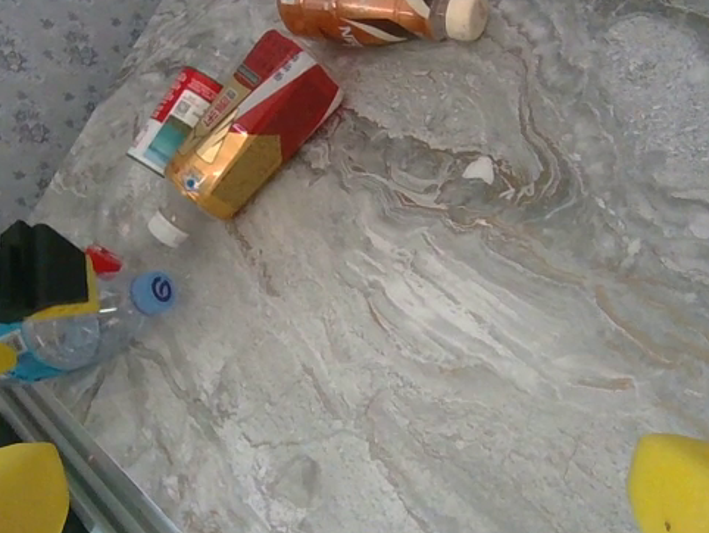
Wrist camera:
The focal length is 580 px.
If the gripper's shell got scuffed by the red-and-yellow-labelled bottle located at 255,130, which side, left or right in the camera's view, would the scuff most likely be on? Left
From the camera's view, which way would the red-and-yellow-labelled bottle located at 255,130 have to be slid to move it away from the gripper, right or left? Left
